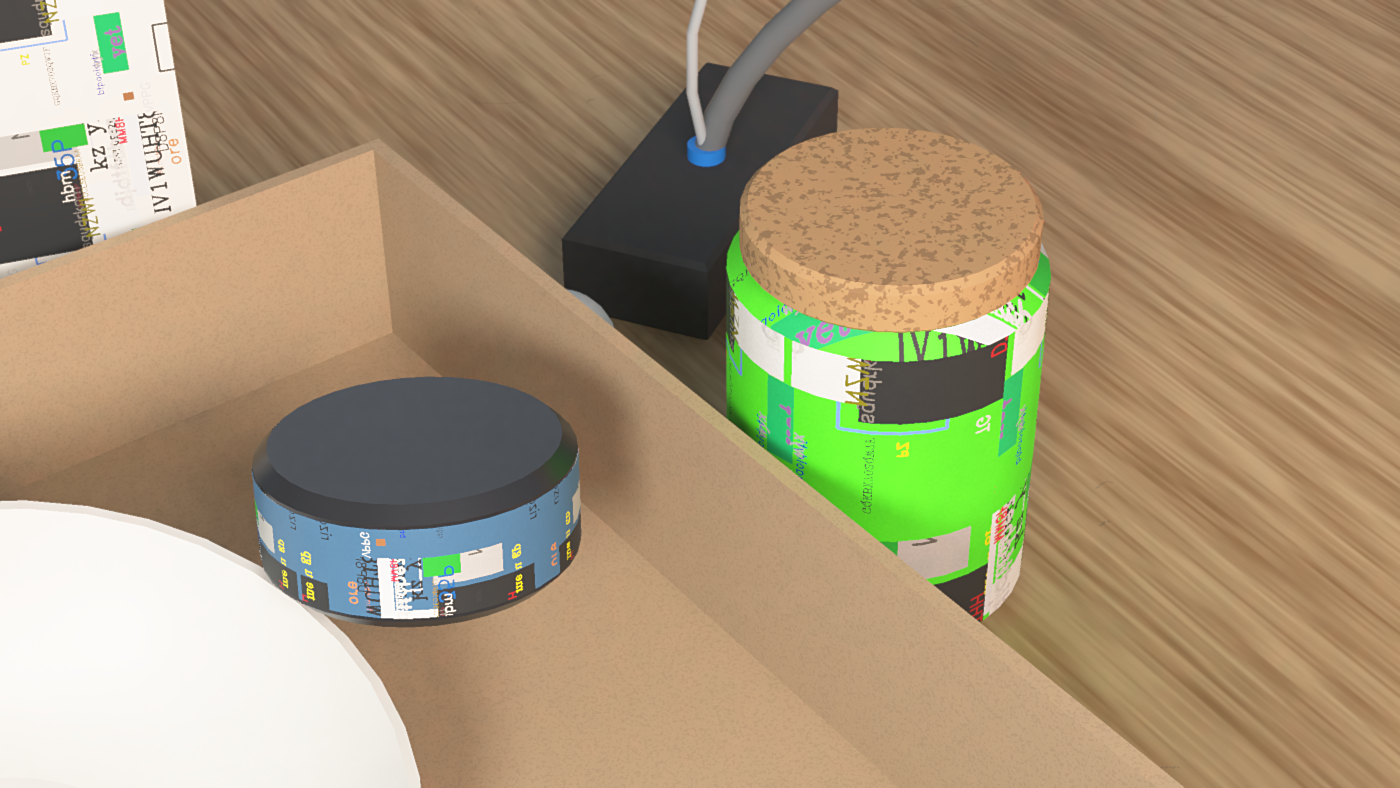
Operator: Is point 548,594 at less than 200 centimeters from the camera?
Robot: Yes
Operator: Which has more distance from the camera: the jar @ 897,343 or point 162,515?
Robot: point 162,515
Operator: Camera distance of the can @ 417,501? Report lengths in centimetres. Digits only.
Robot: 58.8
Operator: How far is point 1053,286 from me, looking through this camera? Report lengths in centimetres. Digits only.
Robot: 82.6
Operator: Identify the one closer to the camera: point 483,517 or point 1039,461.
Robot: point 483,517
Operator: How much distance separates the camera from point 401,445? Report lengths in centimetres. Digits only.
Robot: 61.7
